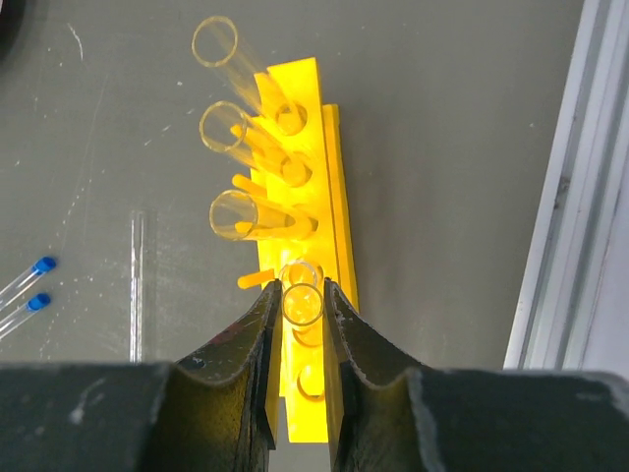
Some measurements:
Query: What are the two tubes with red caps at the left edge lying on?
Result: Their caps are blue; they're lying on the grey surface.
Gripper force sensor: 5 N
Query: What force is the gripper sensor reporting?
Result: The gripper force sensor reports 5 N.
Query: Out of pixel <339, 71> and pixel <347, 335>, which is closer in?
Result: Pixel <347, 335>
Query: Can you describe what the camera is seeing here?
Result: A dark gripper reaches in from the bottom edge, with a clear tube between its fingers, above a bright yellow rack on a grey surface. Other clear tubes stand in the rack, and more clear tubes lie on the surface to the left. A pale, ridged frame or edge runs down the right side.
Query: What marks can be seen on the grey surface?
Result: It has small pale scuffs, specks and faint scratches, mostly on the left side.
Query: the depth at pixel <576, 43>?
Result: 289 millimeters
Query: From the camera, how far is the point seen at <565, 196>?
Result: 304 millimeters
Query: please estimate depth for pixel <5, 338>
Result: 375 millimeters
